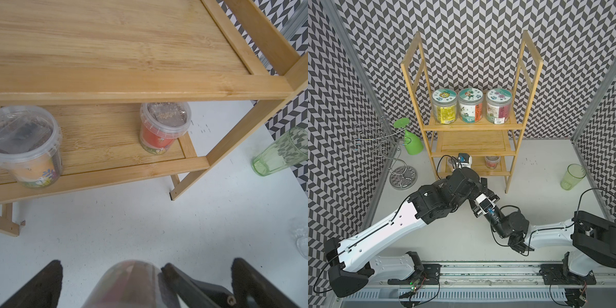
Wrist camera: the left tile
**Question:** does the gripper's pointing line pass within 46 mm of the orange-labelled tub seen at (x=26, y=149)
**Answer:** no

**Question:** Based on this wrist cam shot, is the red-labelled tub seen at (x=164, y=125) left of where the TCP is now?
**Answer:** no

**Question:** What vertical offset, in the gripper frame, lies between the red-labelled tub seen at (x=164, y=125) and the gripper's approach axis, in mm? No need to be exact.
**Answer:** up by 29

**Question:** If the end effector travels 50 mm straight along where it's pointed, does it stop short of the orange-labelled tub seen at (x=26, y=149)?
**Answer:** yes

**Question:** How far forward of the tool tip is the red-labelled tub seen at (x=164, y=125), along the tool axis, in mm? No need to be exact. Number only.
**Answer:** 157

